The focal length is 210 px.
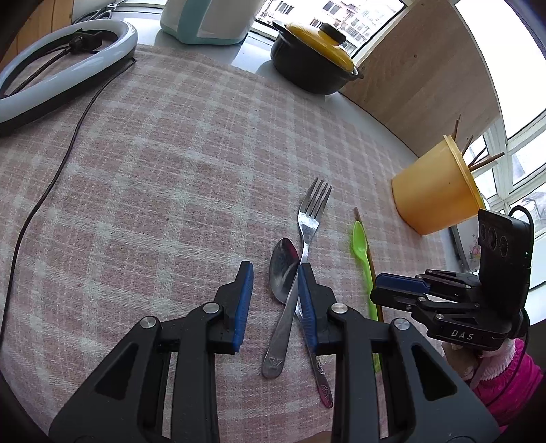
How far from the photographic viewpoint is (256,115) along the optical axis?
22.1 cm

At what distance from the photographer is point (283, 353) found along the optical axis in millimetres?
131

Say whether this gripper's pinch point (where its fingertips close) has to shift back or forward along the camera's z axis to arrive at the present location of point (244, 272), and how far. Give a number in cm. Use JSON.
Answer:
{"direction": "back", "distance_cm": 2.5}

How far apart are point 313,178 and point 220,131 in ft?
0.356

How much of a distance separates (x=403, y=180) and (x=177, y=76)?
1.199 feet

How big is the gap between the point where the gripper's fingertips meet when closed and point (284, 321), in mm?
48

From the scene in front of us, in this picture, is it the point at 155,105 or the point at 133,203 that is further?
the point at 155,105

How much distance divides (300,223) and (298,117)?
0.158 metres

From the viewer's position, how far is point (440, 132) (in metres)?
0.468

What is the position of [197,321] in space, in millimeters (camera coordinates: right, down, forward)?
(-29, 40, 68)

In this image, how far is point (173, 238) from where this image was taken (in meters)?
0.131

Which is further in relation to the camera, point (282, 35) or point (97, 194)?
point (282, 35)

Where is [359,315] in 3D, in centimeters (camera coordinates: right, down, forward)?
(3.3, 3.9, 7.1)

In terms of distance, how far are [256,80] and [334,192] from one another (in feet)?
0.630

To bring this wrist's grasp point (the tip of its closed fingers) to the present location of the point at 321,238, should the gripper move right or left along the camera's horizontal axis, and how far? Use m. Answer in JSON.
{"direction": "right", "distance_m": 0.045}

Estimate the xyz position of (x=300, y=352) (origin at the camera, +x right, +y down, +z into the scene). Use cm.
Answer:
(2.1, 10.9, 14.0)

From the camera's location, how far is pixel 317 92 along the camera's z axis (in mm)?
324

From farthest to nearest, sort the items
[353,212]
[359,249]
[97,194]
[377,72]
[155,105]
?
[377,72], [353,212], [359,249], [155,105], [97,194]

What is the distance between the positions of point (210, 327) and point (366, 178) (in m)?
0.288

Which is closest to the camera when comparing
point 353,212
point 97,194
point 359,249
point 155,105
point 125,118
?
point 97,194

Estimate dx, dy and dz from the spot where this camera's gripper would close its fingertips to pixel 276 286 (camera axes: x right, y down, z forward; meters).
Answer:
(0.002, 0.017, 0.018)

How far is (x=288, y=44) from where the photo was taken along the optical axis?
246 mm

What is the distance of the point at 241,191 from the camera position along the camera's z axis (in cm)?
17.2

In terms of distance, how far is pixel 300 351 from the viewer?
140 millimetres

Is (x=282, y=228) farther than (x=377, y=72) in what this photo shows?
No

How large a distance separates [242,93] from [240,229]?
0.175m

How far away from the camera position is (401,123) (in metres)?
0.466
